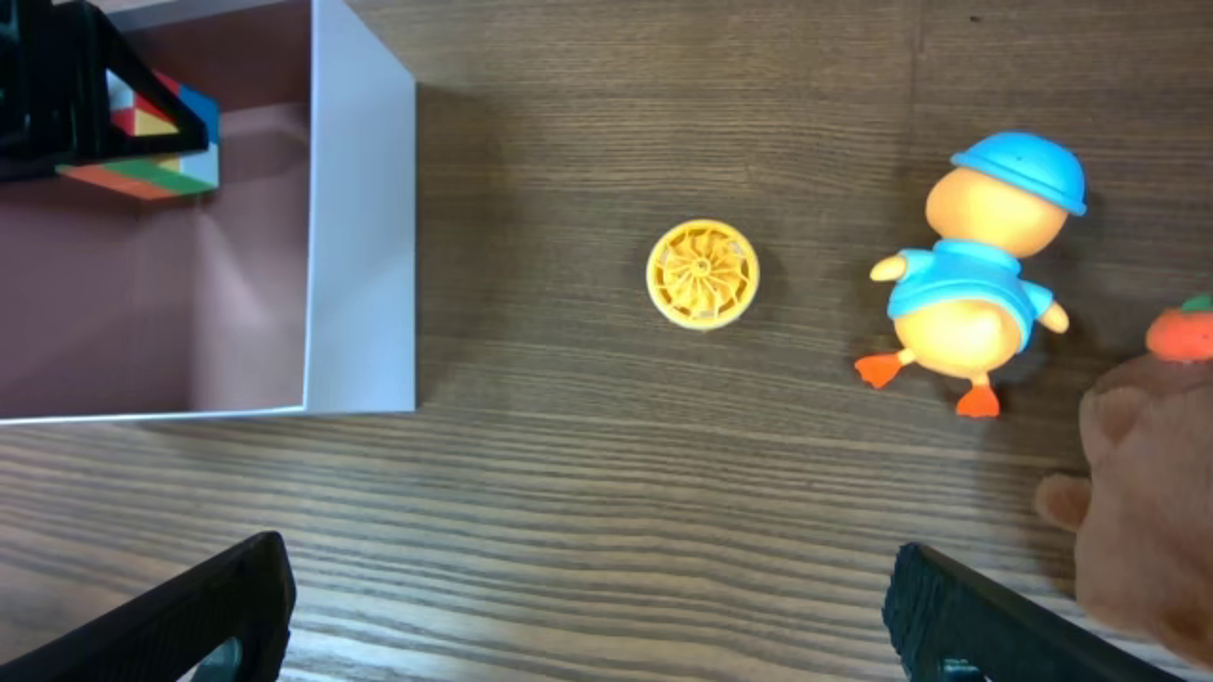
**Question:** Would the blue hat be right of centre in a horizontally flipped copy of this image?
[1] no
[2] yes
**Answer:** [1]

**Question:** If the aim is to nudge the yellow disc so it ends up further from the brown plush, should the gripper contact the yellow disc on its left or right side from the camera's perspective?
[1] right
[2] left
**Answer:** [1]

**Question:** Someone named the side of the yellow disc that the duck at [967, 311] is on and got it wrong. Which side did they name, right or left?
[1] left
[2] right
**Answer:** [1]

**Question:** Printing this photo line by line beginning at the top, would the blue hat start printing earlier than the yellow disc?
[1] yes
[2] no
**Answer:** [1]

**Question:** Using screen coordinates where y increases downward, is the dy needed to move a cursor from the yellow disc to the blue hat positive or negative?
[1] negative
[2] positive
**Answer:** [1]

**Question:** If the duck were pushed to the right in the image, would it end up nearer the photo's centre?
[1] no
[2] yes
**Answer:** [1]

